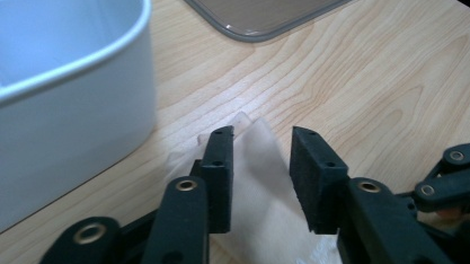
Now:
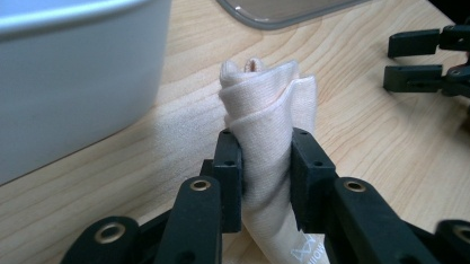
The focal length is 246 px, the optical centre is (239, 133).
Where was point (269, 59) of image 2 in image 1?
[262, 69]
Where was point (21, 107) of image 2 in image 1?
[33, 151]
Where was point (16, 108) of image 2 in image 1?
[28, 153]
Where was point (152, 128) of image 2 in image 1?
[155, 150]
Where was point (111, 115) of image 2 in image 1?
[113, 145]
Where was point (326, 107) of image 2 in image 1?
[323, 109]
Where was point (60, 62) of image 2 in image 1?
[57, 111]
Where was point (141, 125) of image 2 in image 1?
[145, 149]
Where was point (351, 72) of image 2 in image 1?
[347, 71]
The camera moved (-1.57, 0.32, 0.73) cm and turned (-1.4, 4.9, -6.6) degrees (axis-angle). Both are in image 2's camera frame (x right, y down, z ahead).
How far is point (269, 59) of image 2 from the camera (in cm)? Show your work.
In image 1: (262, 69)
Lens distortion: small
With the camera's turn undone = (262, 69) rotated by (1.4, -4.9, 6.6) degrees = (249, 65)
Disparity in x = 249 - 269 = -20 px
Pixels from centre = 249 - 239 = 10 px
Depth = (focal length * move right - pixels from centre * move ahead) / disparity = (246 * (-1.57) - 10 * 0.73) / (-20) = (-386.22 - 7.3) / (-20) = -393.52 / (-20) = 19.7 cm
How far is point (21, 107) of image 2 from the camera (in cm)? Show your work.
In image 1: (33, 151)
Lens distortion: small
With the camera's turn undone = (33, 151) rotated by (1.4, -4.9, 6.6) degrees = (-6, 119)
Disparity in x = -6 - 21 = -27 px
Pixels from centre = -6 - 239 = -245 px
Depth = (focal length * move right - pixels from centre * move ahead) / disparity = (246 * (-1.57) - (-245) * 0.73) / (-27) = (-386.22 - (-178.85)) / (-27) = -207.37 / (-27) = 7.7 cm
